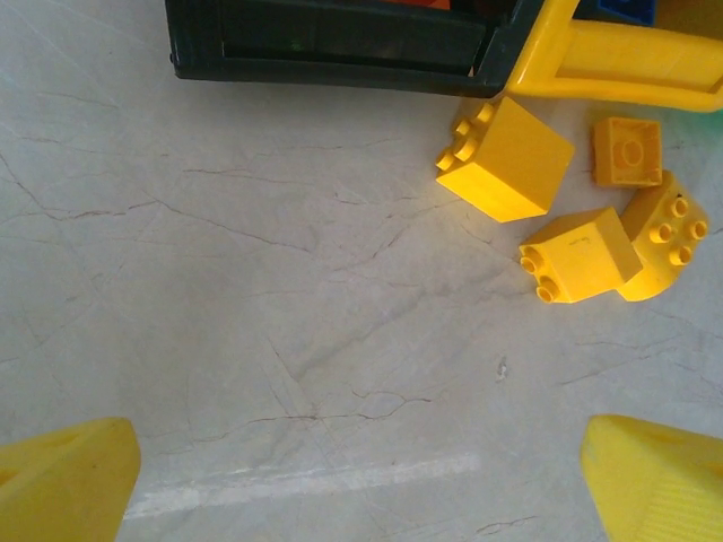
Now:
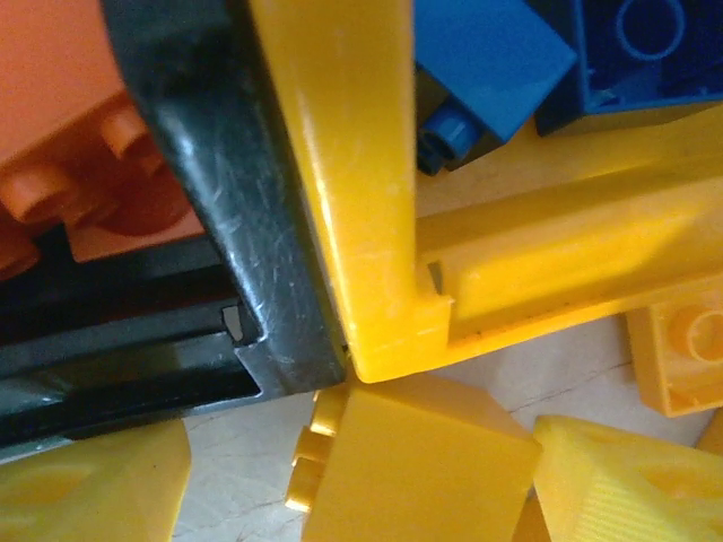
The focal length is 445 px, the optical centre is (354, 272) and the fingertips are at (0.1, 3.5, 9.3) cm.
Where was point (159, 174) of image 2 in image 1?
out of view
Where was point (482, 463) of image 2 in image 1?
[551, 147]
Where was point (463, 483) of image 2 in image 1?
[542, 154]
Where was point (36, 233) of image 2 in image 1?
out of view
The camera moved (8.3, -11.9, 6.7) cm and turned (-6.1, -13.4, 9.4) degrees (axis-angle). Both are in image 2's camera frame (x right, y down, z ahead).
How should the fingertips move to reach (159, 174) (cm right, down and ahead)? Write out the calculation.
Same point in image 1: out of view, so can't triangulate
Depth by eye ≈ 8.1 cm
Right of the camera = (x - centre x) * depth / focal length = (159 - 354) * 8.1 / 445 = -3.5 cm
Down from the camera = (y - centre y) * depth / focal length = (174 - 272) * 8.1 / 445 = -1.8 cm
Offset = (right, down, depth) - fingertips = (-3.5, -1.8, 8.1) - (0.1, 3.5, 9.3) = (-3.6, -5.3, -1.2) cm
Would closing now pinch that exact spot? no
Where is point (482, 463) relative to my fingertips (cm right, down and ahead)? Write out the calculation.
Same point in image 1: (551, 147)
Lens distortion: small
Corrected for the turn = (551, 147) rotated by (6.1, 13.4, -9.4) degrees = (672, 25)
Disparity in y = 25 - 463 = -438 px
Pixels from centre = 25 - 272 = -247 px
Depth = (focal length * move down - pixels from centre * move ahead) / disparity = (445 * (-11.9) - (-247) * 6.7) / (-438) = (-5295.5 - (-1654.9)) / (-438) = -3640.6 / (-438) = 8.3 cm
Right of the camera = (x - centre x) * depth / focal length = (482 - 354) * 8.3 / 445 = 2.4 cm
Down from the camera = (y - centre y) * depth / focal length = (463 - 272) * 8.3 / 445 = 3.6 cm
Offset = (right, down, depth) - fingertips = (2.4, 3.6, 8.3) - (0.1, 3.5, 9.3) = (2.3, 0.1, -1.0) cm
Would closing now pinch that exact spot? maybe
